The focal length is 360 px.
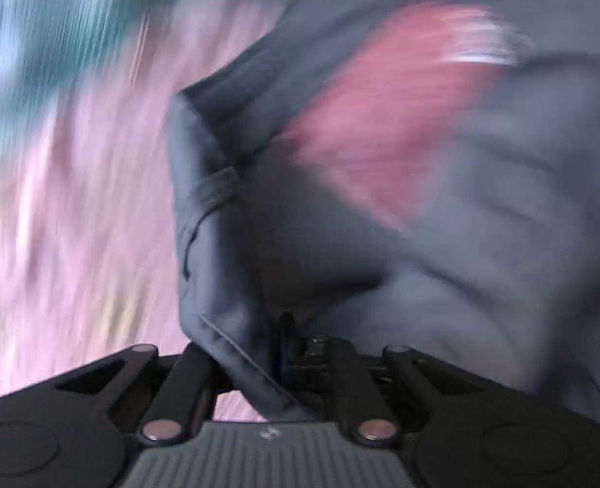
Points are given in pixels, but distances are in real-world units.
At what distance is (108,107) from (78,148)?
0.06 metres

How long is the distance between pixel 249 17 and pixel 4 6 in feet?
1.18

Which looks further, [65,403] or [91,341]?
[91,341]

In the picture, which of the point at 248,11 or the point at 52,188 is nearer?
the point at 52,188

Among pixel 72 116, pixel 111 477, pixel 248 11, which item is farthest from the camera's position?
pixel 248 11

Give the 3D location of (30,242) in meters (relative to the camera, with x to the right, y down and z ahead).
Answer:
(-0.235, 0.000, 0.252)

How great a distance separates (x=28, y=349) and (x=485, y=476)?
311 millimetres

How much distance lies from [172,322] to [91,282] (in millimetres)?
77

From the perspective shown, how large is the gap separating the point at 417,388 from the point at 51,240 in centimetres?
30.9

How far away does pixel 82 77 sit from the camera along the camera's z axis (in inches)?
12.92

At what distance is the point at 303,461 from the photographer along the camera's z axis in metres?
0.05

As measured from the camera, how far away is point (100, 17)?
355 mm

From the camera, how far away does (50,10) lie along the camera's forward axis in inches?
12.51

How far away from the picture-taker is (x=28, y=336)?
22.6cm

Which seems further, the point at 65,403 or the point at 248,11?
the point at 248,11

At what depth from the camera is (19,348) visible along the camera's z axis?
219 millimetres

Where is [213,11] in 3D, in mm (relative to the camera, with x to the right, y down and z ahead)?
(-110, -311, 400)

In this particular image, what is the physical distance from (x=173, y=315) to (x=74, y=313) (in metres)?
0.09

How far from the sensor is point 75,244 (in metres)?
0.27

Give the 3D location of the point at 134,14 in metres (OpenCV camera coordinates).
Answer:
(-0.217, -0.311, 0.376)

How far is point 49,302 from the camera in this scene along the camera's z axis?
0.24m

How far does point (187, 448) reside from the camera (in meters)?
0.05

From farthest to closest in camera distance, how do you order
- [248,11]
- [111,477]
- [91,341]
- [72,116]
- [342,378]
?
[248,11] → [72,116] → [91,341] → [342,378] → [111,477]
